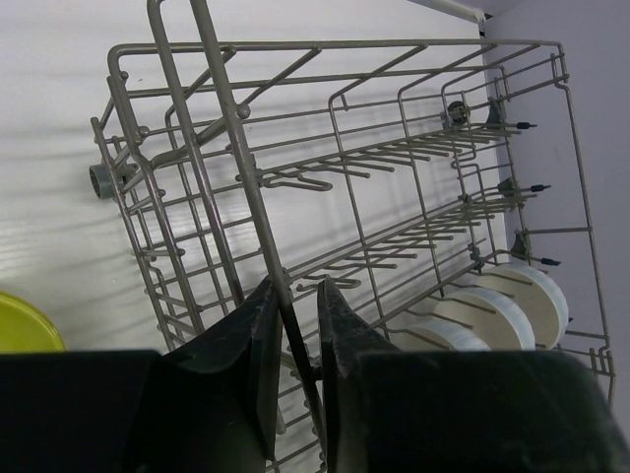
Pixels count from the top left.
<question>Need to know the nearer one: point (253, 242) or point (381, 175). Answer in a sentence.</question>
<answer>Point (253, 242) is closest.</answer>
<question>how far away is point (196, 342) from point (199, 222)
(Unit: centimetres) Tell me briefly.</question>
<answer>Roughly 25.4 cm in a straight line.</answer>
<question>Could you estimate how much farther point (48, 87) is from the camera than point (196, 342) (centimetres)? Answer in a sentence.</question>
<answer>I'd say 19.4 cm.</answer>
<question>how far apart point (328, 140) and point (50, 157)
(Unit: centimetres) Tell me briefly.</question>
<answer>Just about 25.1 cm.</answer>
